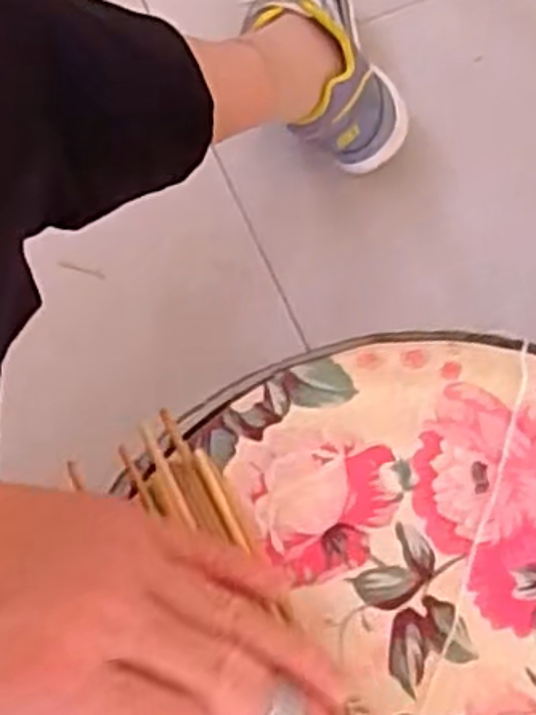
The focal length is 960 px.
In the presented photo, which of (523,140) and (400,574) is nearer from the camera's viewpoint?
(400,574)

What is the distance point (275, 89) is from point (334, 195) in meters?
0.145

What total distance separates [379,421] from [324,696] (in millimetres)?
106

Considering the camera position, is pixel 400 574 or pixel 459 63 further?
pixel 459 63

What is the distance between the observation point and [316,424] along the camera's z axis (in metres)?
0.387

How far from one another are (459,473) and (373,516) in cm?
3.7

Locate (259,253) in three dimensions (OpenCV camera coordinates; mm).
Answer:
(-7, -88, 794)

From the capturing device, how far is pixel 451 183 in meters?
0.811

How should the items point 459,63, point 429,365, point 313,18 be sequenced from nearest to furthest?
1. point 429,365
2. point 313,18
3. point 459,63

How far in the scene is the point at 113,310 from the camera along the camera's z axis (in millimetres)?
791

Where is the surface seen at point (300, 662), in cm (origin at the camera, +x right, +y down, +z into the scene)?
(1.1, 9.3, 31.8)

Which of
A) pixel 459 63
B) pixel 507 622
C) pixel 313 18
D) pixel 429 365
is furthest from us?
pixel 459 63

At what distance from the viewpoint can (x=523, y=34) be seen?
862 mm

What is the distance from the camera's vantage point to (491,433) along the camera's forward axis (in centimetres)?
37.6

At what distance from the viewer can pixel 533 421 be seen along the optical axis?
377 millimetres

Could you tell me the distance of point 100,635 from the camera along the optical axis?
0.960ft

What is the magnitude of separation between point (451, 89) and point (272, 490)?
57.8 centimetres

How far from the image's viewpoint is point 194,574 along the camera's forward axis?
0.319 metres

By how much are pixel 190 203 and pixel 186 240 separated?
1.21 inches

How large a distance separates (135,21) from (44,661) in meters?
0.409

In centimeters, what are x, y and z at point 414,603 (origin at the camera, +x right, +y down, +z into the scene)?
(5.3, 8.5, 35.8)

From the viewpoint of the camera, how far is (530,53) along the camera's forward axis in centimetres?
84.9

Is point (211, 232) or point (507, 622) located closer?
point (507, 622)
